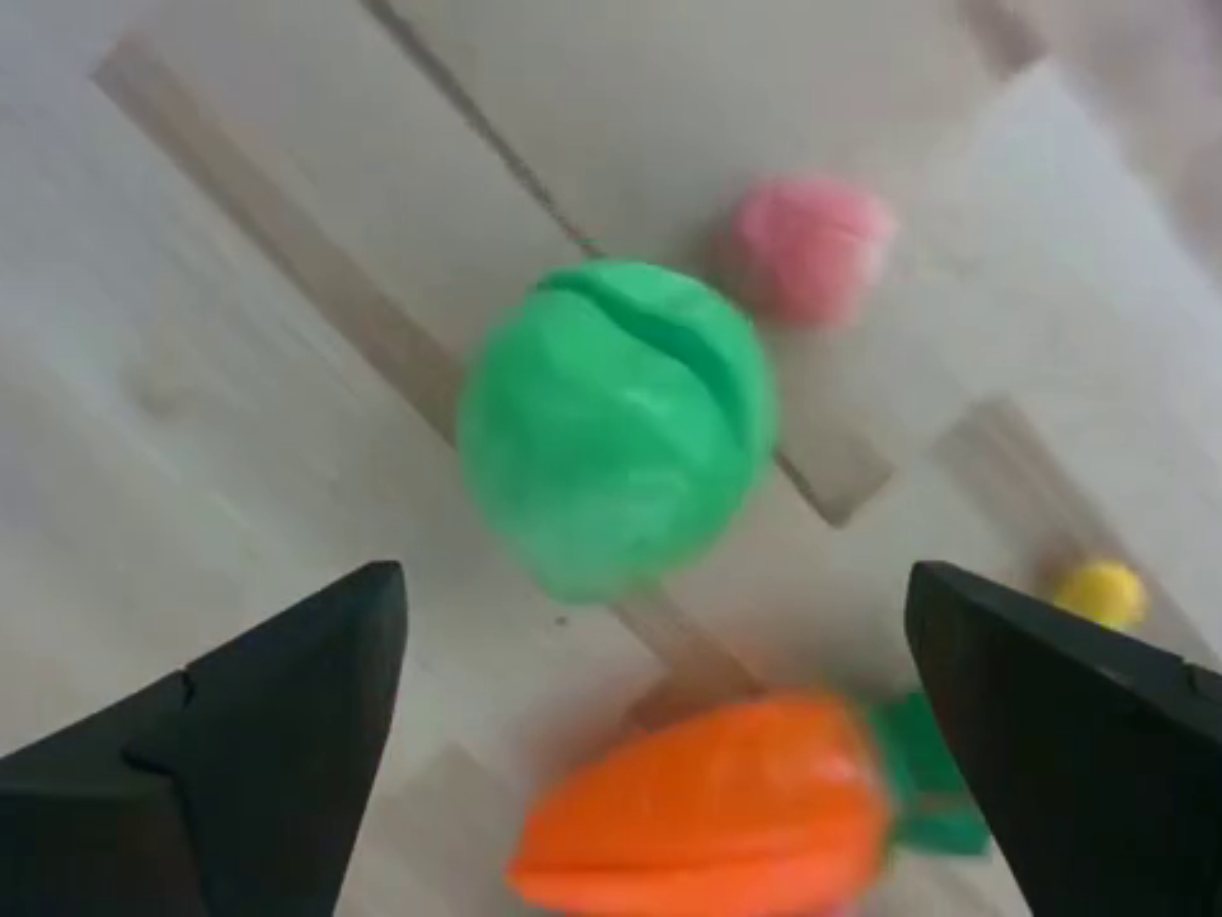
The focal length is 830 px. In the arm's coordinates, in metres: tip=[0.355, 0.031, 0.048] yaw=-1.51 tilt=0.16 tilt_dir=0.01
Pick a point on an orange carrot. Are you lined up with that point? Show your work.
Orange carrot: at (711, 813)
Where the gripper would land: (675, 565)
Gap right in the image ≈ 0.008 m
Gap up in the image ≈ -0.048 m
Image right, in the arm's axes = (cos(yaw), sin(yaw)) = (cos(-1.51), sin(-1.51)) = (0.061, -0.998)
Image up, in the arm's axes = (-sin(yaw), cos(yaw)) = (0.998, 0.061)
Move = gap right × image right + gap up × image up = 0.008 × (0.061, -0.998) + (-0.048) × (0.998, 0.061) = (-0.047, -0.011) m
Goal = tip + move = (0.355, 0.031) + (-0.047, -0.011) = (0.308, 0.020) m
Distance to move = √((-0.047)² + (-0.011)²) = 0.048 m
Lined up (within 0.02 m)? 0.048 ≥ 0.02, so no
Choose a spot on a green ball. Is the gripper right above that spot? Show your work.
Green ball: at (617, 424)
Where the gripper would land: (675, 565)
Gap right in the image ≈ -0.010 m
Gap up in the image ≈ 0.022 m
Image right, in the arm's axes = (cos(yaw), sin(yaw)) = (cos(-1.51), sin(-1.51)) = (0.061, -0.998)
Image up, in the arm's axes = (-sin(yaw), cos(yaw)) = (0.998, 0.061)
Move = gap right × image right + gap up × image up = -0.010 × (0.061, -0.998) + 0.022 × (0.998, 0.061) = (0.021, 0.011) m
Goal = tip + move = (0.355, 0.031) + (0.021, 0.011) = (0.376, 0.042) m
Distance to move = √(0.021² + 0.011²) = 0.024 m
Lined up (within 0.02 m)? 0.024 ≥ 0.02, so no
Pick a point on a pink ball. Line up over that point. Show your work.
Pink ball: at (808, 248)
Where the gripper would land: (675, 565)
Gap right in the image ≈ 0.022 m
Gap up in the image ≈ 0.047 m
Image right, in the arm's axes = (cos(yaw), sin(yaw)) = (cos(-1.51), sin(-1.51)) = (0.061, -0.998)
Image up, in the arm's axes = (-sin(yaw), cos(yaw)) = (0.998, 0.061)
Move = gap right × image right + gap up × image up = 0.022 × (0.061, -0.998) + 0.047 × (0.998, 0.061) = (0.048, -0.019) m
Goal = tip + move = (0.355, 0.031) + (0.048, -0.019) = (0.403, 0.012) m
Distance to move = √(0.048² + (-0.019)²) = 0.052 m
Lined up before moving (within 0.02 m)? 0.052 ≥ 0.02, so no
